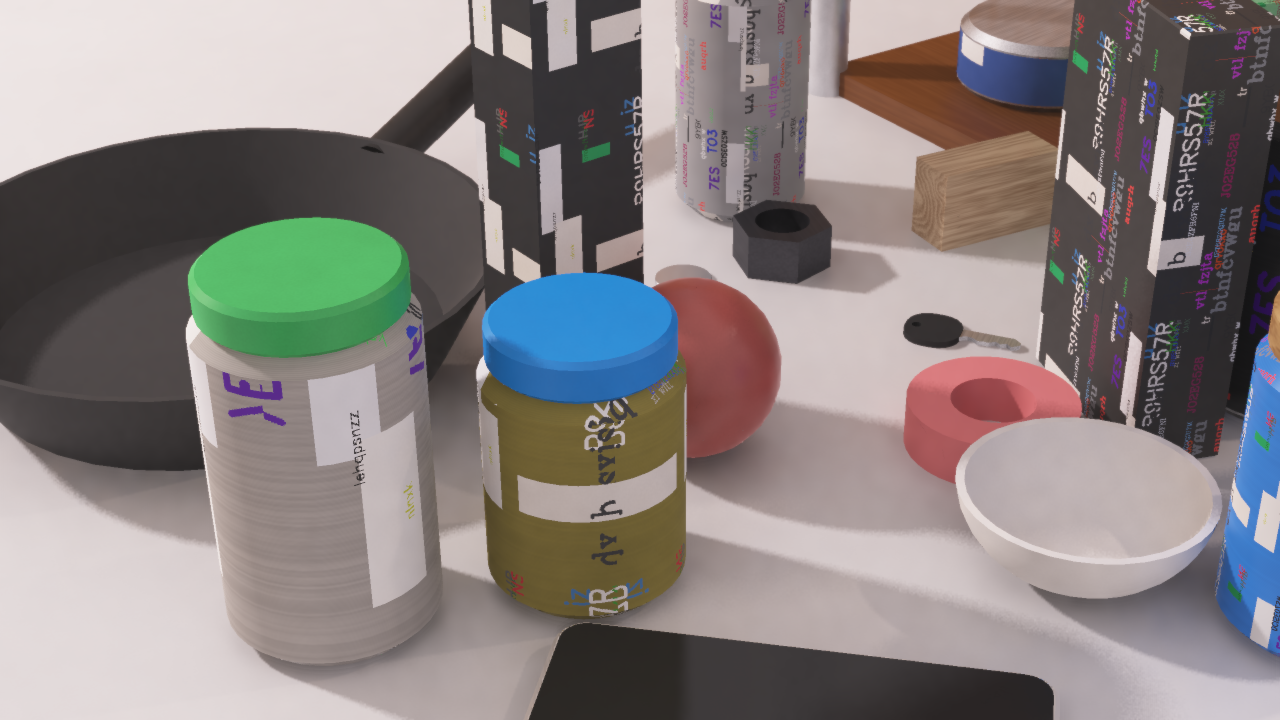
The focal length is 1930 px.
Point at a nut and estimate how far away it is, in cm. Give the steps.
Position in the image: (782, 241)
Edge pixels: (733, 239), (830, 244)
Apparent size = √((830 - 733)² + (244 - 239)²) = 97 px
True size ≈ 4.2 cm
Depth = focal length · true size / apparent size = 1930 · 4.2 / 97 = 83.6 cm
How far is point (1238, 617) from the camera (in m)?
0.620
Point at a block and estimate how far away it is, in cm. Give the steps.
Position in the image: (984, 190)
Edge pixels: (973, 144), (995, 237)
Apparent size = √((995 - 973)² + (237 - 144)²) = 96 px
True size ≈ 4.4 cm
Depth = focal length · true size / apparent size = 1930 · 4.4 / 96 = 88.5 cm
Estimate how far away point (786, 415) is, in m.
0.748
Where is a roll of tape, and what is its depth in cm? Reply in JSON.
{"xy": [975, 397], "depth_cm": 73.8}
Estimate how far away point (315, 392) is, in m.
0.562
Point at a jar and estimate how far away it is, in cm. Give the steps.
Position in the image: (316, 438)
Edge pixels: (288, 219), (352, 662)
Apparent size = √((352 - 288)² + (662 - 219)²) = 448 px
True size ≈ 14.2 cm
Depth = focal length · true size / apparent size = 1930 · 14.2 / 448 = 61.2 cm
